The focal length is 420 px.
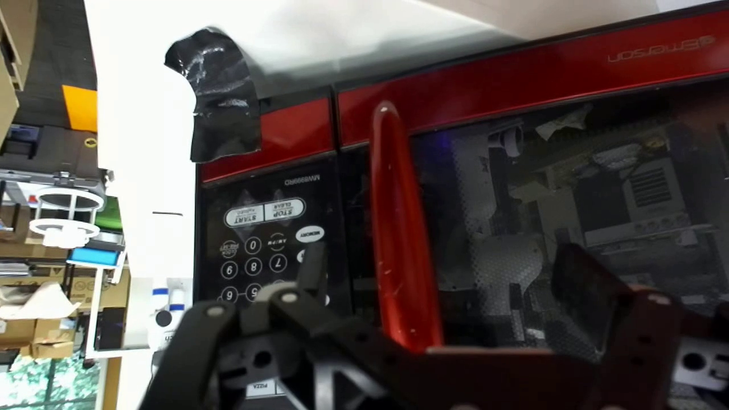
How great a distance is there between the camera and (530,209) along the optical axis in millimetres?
227

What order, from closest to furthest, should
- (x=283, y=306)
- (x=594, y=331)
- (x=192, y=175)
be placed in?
(x=283, y=306) < (x=594, y=331) < (x=192, y=175)

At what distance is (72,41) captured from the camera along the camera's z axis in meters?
1.832

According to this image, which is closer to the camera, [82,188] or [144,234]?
[144,234]

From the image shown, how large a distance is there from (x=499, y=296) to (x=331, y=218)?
0.104m

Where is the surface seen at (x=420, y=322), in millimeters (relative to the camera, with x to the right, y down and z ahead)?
(26, 53, 191)

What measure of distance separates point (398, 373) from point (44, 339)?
13.732 feet

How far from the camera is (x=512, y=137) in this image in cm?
23.4

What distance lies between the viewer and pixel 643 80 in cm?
21.3

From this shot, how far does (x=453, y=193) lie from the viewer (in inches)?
9.37

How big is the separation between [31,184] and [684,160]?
293.8 centimetres

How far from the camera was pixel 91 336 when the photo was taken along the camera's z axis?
3.408m

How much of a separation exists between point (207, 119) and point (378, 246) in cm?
15.5

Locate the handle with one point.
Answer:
[396, 228]

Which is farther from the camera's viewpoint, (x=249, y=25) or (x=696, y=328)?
(x=249, y=25)

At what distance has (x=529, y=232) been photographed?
0.225 m

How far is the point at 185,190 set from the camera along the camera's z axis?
49.7 cm

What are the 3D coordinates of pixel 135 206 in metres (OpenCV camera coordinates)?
(-0.295, -0.001, 0.540)
